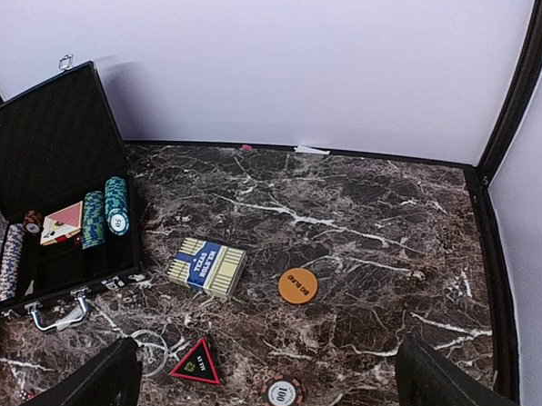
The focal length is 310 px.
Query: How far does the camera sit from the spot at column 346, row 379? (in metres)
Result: I'd say 0.301 metres.
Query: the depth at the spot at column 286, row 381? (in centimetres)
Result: Roughly 27.1 centimetres.
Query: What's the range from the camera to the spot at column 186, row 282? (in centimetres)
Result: It's about 38.1 centimetres away.
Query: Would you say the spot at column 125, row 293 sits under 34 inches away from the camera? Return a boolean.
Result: true
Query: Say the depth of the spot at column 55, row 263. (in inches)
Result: 16.7 inches from the camera.
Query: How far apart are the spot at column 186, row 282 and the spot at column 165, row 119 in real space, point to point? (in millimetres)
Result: I'd say 343 millimetres.
